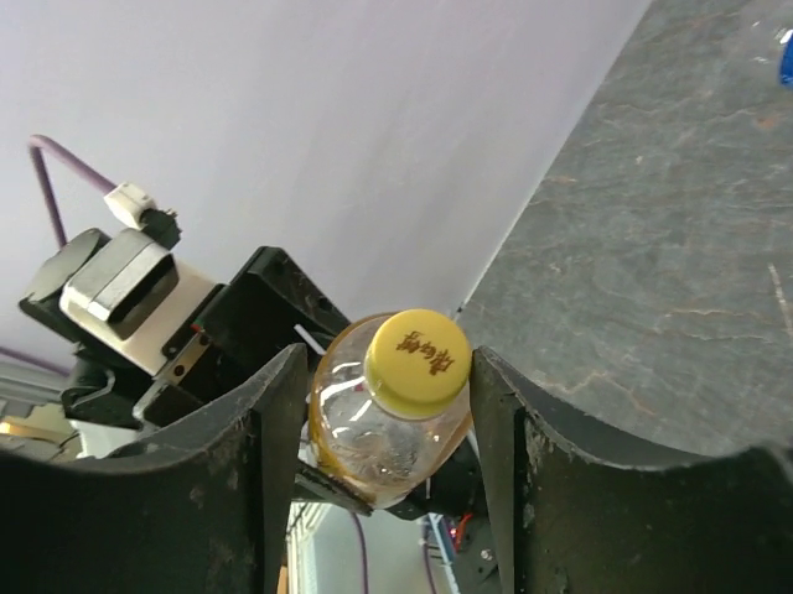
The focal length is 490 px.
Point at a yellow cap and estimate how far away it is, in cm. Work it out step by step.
Location: (419, 352)
Endpoints: (393, 412), (442, 314)
Size in the image = sqrt((442 - 393)^2 + (412 - 314)^2) = 110 px
Actual size ≈ 3.2 cm
Depth = focal length * actual size / size in the image = 490 * 3.2 / 110 = 14.3 cm
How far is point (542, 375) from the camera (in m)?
0.548
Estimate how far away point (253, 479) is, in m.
0.090
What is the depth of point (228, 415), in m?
0.092
